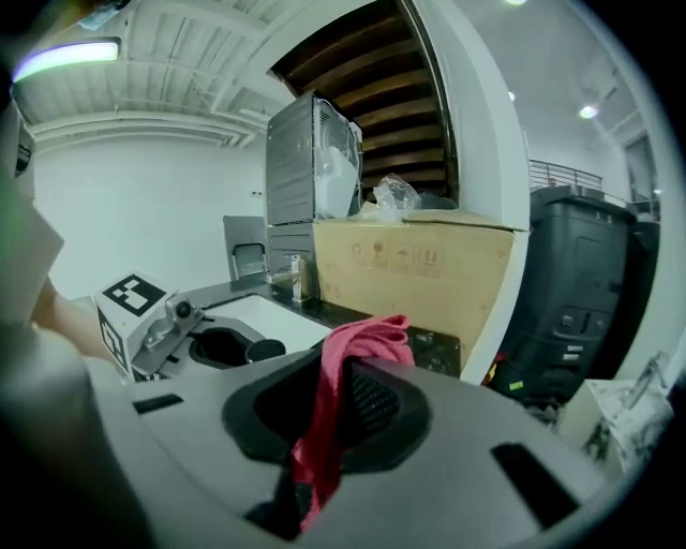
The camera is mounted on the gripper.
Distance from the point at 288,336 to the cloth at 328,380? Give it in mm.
about 328 mm
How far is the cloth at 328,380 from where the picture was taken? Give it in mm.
about 91 mm
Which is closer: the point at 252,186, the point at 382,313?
the point at 382,313
